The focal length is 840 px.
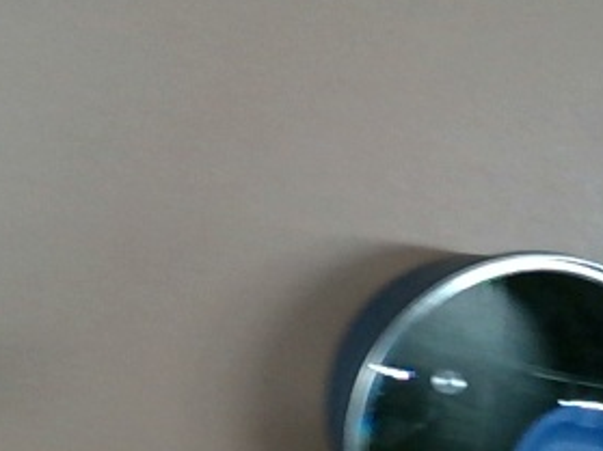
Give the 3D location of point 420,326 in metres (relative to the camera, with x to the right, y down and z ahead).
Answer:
(0.060, 0.052, 0.423)

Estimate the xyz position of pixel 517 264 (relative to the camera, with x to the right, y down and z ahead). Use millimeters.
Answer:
(95, 17, 369)

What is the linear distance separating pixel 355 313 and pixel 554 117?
153mm

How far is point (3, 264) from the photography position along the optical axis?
42.2cm

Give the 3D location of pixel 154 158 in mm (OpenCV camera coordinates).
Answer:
(-76, -34, 432)

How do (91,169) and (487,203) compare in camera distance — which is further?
(487,203)

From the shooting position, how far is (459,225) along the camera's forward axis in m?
0.454

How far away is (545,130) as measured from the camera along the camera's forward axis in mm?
461

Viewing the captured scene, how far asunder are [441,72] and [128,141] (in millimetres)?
170

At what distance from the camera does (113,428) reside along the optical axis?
42.9 centimetres

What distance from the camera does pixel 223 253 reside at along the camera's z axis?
437 millimetres

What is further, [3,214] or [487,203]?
[487,203]

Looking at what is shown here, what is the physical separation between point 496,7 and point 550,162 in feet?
0.292

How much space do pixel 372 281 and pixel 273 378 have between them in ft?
0.242

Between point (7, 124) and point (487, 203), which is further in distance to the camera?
point (487, 203)

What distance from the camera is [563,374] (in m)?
0.443

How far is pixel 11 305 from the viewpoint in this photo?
0.422 m

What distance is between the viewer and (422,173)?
0.451 meters

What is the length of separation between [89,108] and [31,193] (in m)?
0.052

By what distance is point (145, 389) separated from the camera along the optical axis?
1.416ft

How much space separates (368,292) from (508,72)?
0.142m
